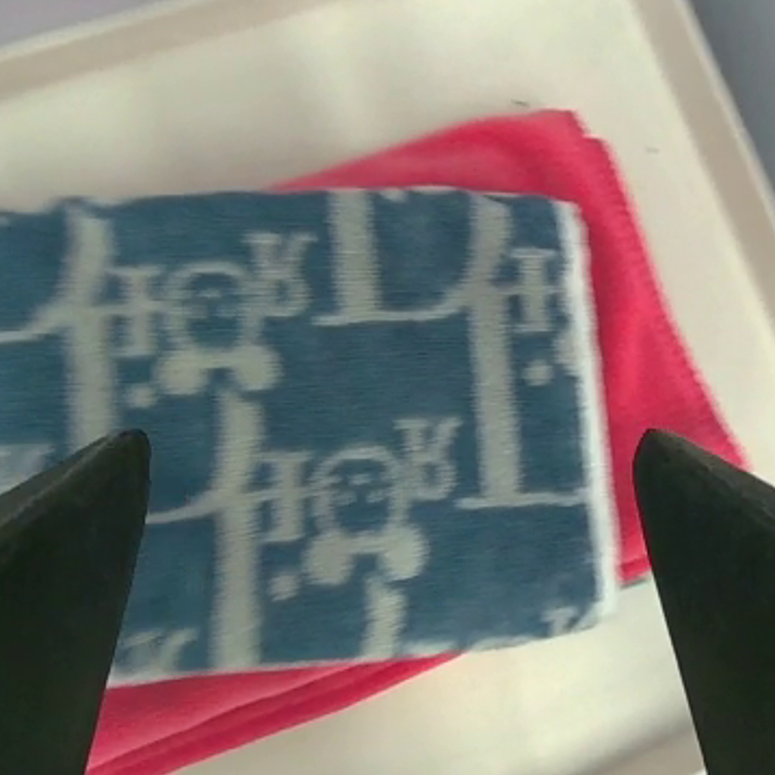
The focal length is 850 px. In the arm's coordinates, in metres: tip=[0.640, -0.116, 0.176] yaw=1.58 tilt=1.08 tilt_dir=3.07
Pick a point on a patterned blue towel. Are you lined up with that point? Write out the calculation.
Patterned blue towel: at (356, 375)
Spot straight below the gripper: (347, 475)
Gap right in the picture ≈ 0.002 m
Gap up in the picture ≈ 0.028 m
Picture right, in the arm's axes = (cos(yaw), sin(yaw)) = (cos(1.58), sin(1.58)) = (-0.009, 1.000)
Picture up, in the arm's axes = (-sin(yaw), cos(yaw)) = (-1.000, -0.009)
Move = gap right · picture right + gap up · picture up = 0.002 · (-0.009, 1.000) + 0.028 · (-1.000, -0.009) = (-0.028, 0.002) m
New position = tip + move = (0.640, -0.116) + (-0.028, 0.002) = (0.612, -0.114) m
Length of the move = √((-0.028)² + 0.002²) = 0.028 m
Lined up (within 0.02 m)? 0.028 ≥ 0.02, so no
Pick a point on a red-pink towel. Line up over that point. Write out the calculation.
Red-pink towel: at (159, 728)
Spot straight below the gripper: (347, 475)
Gap right in the picture ≈ -0.049 m
Gap up in the picture ≈ -0.067 m
Picture right, in the arm's axes = (cos(yaw), sin(yaw)) = (cos(1.58), sin(1.58)) = (-0.009, 1.000)
Picture up, in the arm's axes = (-sin(yaw), cos(yaw)) = (-1.000, -0.009)
Move = gap right · picture right + gap up · picture up = -0.049 · (-0.009, 1.000) + (-0.067) · (-1.000, -0.009) = (0.067, -0.048) m
New position = tip + move = (0.640, -0.116) + (0.067, -0.048) = (0.707, -0.164) m
Length of the move = √(0.067² + (-0.048)²) = 0.082 m
Lined up before the move (within 0.02 m)? 0.082 ≥ 0.02, so no
